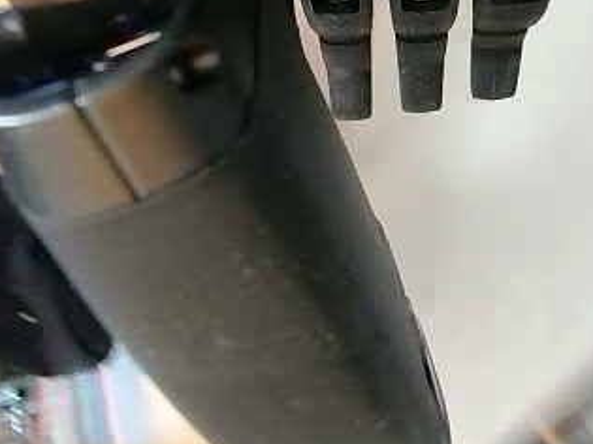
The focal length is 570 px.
Question: Taking the spot at pixel (46, 27) as the reference, how far behind it is the spot at pixel (134, 352) in depth? Give it in cm. Digits only.
Answer: 2.2

Question: What's farther from the viewpoint: the spot at pixel (558, 411) or the spot at pixel (226, 292)?
Answer: spot at pixel (558, 411)

Question: What is the depth value of the spot at pixel (48, 57)? Give it in cm. Digits only.
Answer: 5.7

Question: Depth reading at the spot at pixel (334, 431)? Give it in cm. Digits only.
Answer: 8.4

Question: Work out how far the spot at pixel (134, 352) is from the spot at pixel (334, 431). Give it in cm. Digits only.
Answer: 3.1

Question: How far away does the spot at pixel (305, 100) sit from the point where this was shot? Give it in cm. Digits only.
Answer: 6.4

Question: what is distance between the spot at pixel (558, 411) and the spot at pixel (46, 27)
Give it in cm. Digits only.
Answer: 16.7

